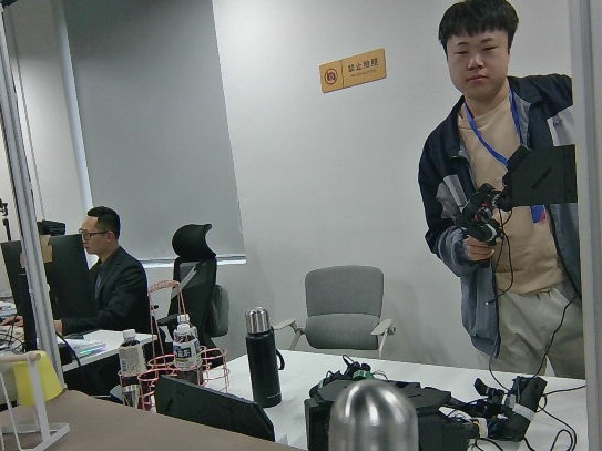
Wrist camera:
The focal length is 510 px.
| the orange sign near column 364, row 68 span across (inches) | 6 |
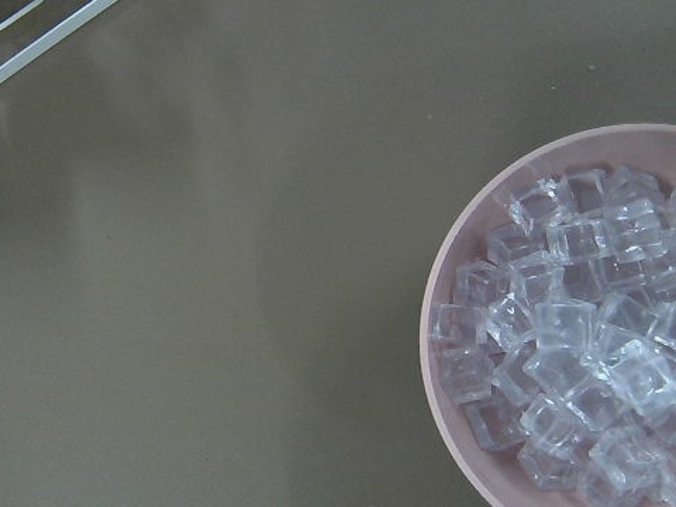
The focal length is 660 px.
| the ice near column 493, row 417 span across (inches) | 1 |
